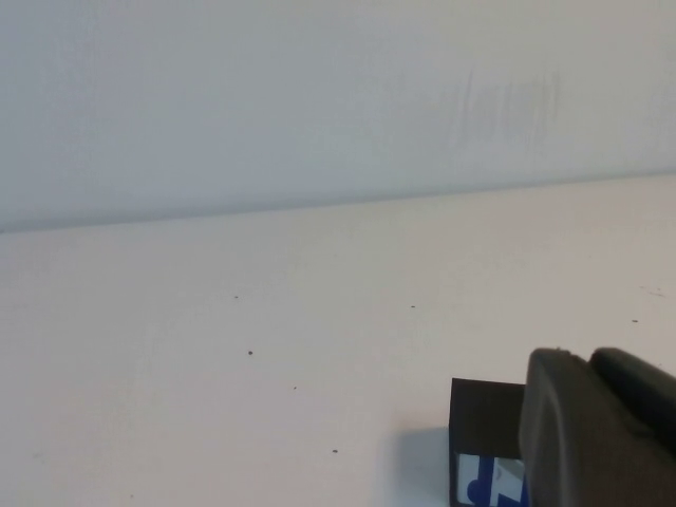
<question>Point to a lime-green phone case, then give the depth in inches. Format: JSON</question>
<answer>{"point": null, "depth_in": null}</answer>
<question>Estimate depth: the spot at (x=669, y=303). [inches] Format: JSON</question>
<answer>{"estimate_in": 21.1}</answer>
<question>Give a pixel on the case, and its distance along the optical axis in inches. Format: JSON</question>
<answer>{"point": [484, 444], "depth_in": 12.8}</answer>
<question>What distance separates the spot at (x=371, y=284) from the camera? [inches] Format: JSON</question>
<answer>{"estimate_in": 23.1}</answer>
